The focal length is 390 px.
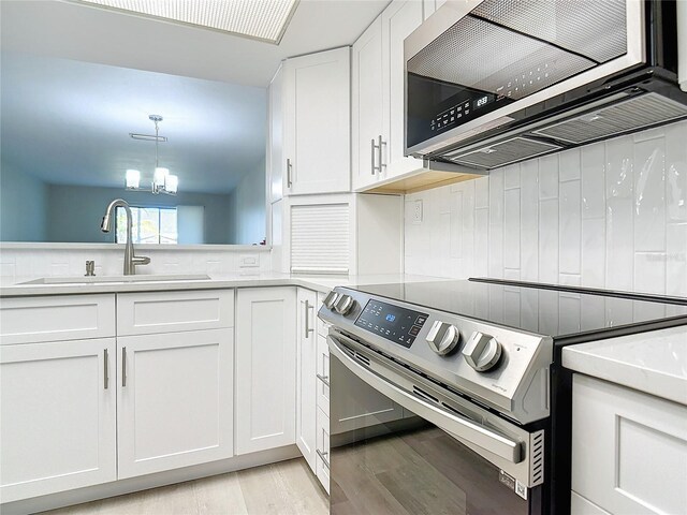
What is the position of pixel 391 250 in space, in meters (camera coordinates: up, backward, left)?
(0.04, -2.19, -0.27)

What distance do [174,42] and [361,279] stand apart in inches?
61.2

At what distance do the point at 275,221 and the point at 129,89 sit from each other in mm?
1963

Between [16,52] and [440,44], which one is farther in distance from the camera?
[16,52]

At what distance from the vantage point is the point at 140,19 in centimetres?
183

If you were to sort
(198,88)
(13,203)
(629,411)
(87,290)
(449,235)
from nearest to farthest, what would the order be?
(629,411)
(87,290)
(449,235)
(198,88)
(13,203)

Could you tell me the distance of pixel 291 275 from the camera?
2.20 m

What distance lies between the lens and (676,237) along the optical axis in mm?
974

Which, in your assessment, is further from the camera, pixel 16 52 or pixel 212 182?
pixel 212 182

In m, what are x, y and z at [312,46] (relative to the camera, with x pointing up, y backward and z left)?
(1.14, -2.12, 0.17)

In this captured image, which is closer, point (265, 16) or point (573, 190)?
point (573, 190)

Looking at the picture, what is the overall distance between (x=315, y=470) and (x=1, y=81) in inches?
147

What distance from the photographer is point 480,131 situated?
43.1 inches

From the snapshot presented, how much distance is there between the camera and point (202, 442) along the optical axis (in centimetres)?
173

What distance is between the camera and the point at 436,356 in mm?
737

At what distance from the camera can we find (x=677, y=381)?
1.48 ft

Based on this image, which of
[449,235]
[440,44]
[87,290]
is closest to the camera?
[440,44]

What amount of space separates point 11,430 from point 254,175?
4.82 m

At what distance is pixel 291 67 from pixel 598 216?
177 cm

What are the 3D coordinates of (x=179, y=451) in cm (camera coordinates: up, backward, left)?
(-84, -169, 71)

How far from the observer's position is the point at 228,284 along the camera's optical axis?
1.76m

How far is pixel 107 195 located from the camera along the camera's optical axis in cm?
725

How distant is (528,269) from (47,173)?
720 cm
